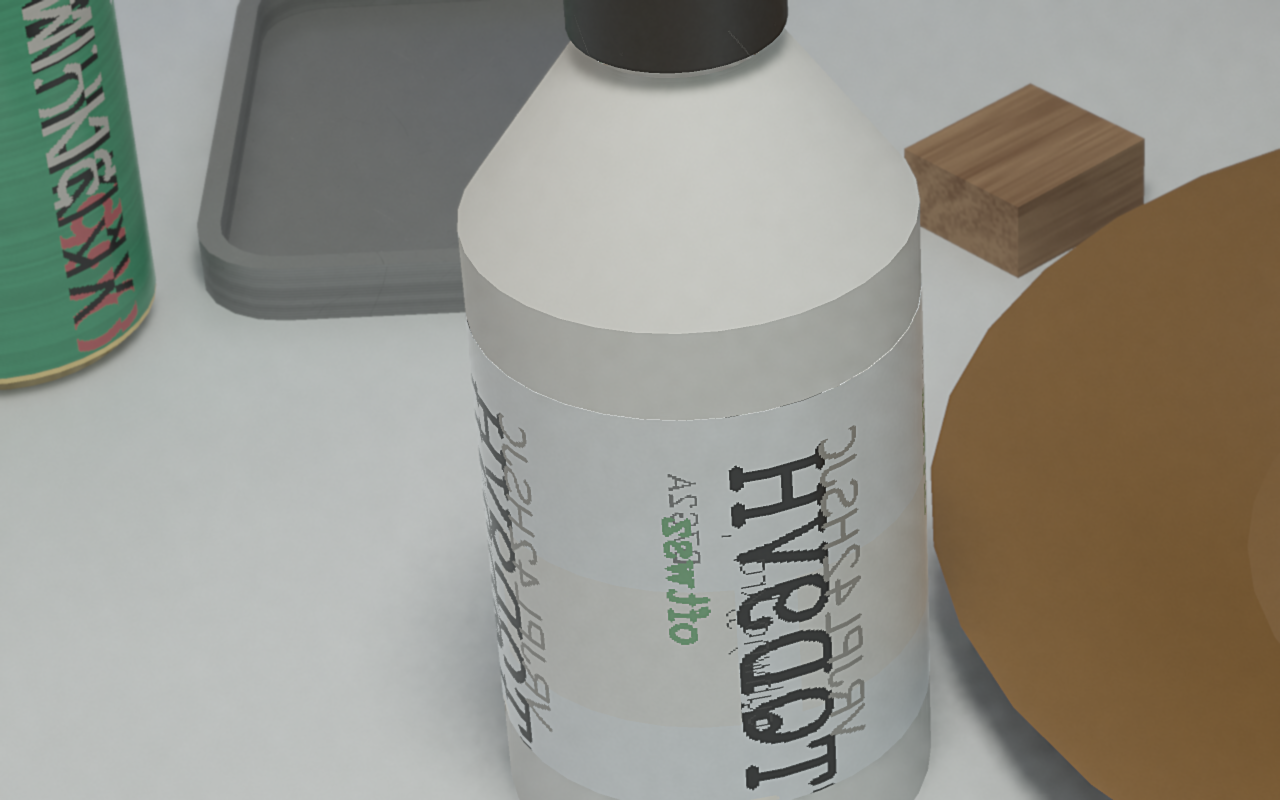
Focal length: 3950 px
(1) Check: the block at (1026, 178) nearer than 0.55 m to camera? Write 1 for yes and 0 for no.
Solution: 0
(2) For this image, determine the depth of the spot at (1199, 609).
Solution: ~0.608 m
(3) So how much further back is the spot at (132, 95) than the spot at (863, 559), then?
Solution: ~0.224 m
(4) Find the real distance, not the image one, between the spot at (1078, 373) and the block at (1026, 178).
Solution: ~0.061 m
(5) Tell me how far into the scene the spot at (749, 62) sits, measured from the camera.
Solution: ~0.521 m
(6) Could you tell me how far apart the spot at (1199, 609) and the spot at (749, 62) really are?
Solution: ~0.137 m
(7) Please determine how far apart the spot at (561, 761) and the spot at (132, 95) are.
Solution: ~0.248 m
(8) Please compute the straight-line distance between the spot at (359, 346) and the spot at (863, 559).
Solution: ~0.170 m
